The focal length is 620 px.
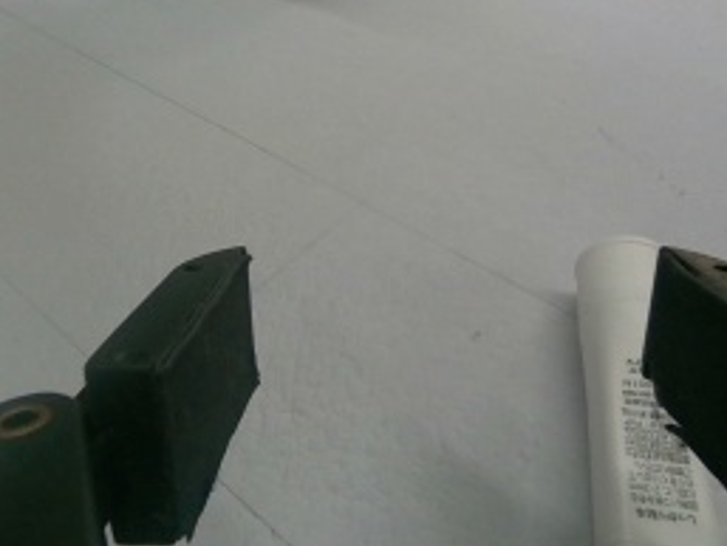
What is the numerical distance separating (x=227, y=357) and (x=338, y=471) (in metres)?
0.066

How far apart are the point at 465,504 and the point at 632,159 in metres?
0.141

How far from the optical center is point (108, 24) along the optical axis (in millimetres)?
300

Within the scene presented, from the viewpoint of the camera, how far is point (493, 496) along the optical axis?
0.137 m

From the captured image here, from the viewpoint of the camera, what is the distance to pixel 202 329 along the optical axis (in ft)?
0.255

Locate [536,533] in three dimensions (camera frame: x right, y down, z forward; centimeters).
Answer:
(3.7, 5.6, 13.1)

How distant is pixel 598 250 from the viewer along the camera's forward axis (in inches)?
6.19

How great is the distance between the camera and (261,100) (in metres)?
0.249

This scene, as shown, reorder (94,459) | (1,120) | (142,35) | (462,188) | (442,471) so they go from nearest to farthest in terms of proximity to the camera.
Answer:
1. (94,459)
2. (442,471)
3. (462,188)
4. (1,120)
5. (142,35)

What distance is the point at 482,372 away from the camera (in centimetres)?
15.9

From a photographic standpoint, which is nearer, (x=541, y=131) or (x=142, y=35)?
(x=541, y=131)

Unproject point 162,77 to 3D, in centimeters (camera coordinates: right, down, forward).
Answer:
(-8.5, -8.4, 26.4)

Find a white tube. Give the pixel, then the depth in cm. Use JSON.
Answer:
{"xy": [649, 437], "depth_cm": 12.1}

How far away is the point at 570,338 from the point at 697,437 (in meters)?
0.080

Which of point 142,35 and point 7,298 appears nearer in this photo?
point 7,298

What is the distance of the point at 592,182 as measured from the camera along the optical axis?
207 mm

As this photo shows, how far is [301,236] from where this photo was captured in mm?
196

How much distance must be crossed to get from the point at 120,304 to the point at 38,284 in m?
0.028
